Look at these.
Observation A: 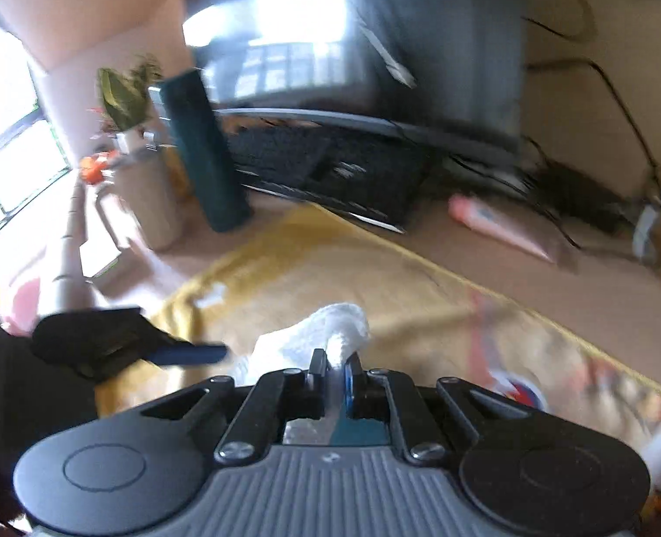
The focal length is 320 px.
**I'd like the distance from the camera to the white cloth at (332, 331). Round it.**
It's 0.14 meters away.

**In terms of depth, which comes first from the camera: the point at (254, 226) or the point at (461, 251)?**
It looks like the point at (461, 251) is nearer.

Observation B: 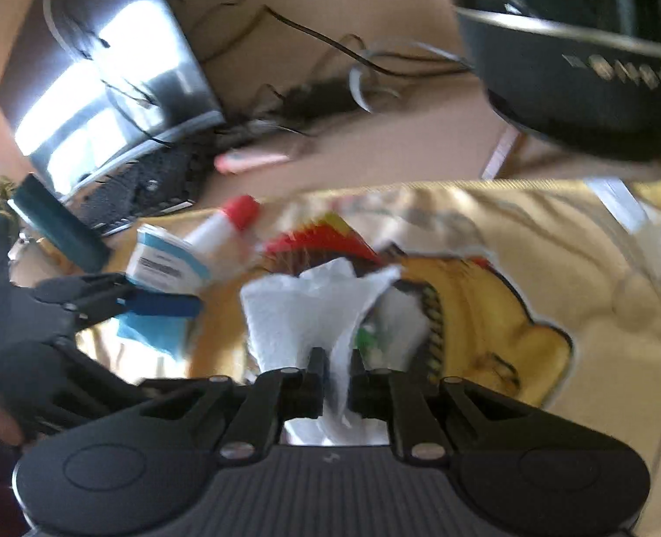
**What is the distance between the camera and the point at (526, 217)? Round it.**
0.22 meters from the camera.

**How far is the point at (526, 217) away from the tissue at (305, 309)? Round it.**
Around 0.19 meters, point to point.

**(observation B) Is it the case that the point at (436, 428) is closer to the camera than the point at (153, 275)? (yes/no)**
yes

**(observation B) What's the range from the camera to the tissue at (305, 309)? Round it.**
0.15 meters.

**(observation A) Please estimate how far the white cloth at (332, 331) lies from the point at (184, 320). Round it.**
They're about 0.22 meters apart.

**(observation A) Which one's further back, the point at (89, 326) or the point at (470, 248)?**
The farther one is the point at (470, 248).

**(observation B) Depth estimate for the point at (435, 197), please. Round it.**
I'd say 0.26 meters.

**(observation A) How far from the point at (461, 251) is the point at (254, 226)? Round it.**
It's about 0.25 meters.

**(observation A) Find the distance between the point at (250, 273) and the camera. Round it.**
The camera is 0.34 meters from the point at (250, 273).

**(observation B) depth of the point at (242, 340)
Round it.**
The depth is 0.25 meters.

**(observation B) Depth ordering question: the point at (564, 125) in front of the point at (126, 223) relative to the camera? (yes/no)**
yes

